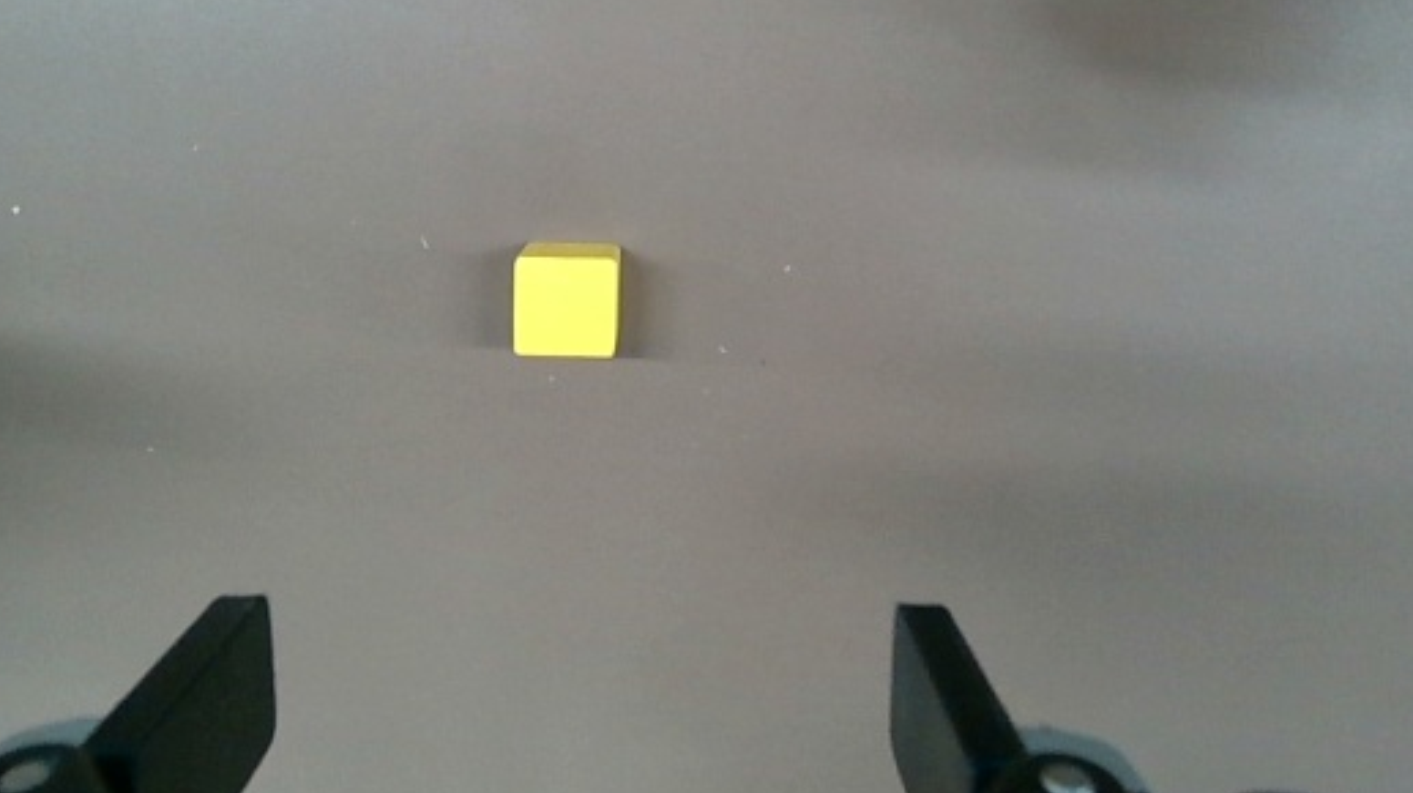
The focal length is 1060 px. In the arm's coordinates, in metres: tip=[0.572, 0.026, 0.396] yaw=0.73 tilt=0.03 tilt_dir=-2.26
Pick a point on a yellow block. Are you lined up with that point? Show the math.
Yellow block: at (567, 283)
Spot straight below the gripper: (660, 266)
Offset right in the picture: about -0.045 m
Offset up in the picture: about -0.002 m
Picture right, in the arm's axes = (cos(yaw), sin(yaw)) = (cos(0.73), sin(0.73)) = (0.745, 0.667)
Picture up, in the arm's axes = (-sin(yaw), cos(yaw)) = (-0.667, 0.745)
Move = offset right * picture right + offset up * picture up = -0.045 * (0.745, 0.667) + (-0.002) * (-0.667, 0.745) = (-0.032, -0.032) m
Target = tip + move = (0.572, 0.026) + (-0.032, -0.032) = (0.540, -0.006) m
Distance to move = sqrt((-0.032)^2 + (-0.032)^2) = 0.045 m
Lined up (within 0.02 m)? 0.045 >= 0.02, so no
